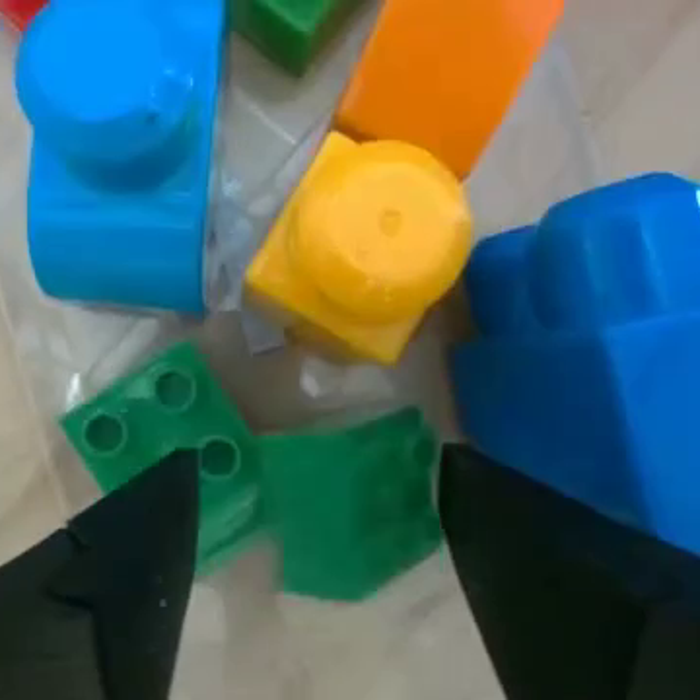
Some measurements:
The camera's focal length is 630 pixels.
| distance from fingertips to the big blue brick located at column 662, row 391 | 5.3 centimeters. |
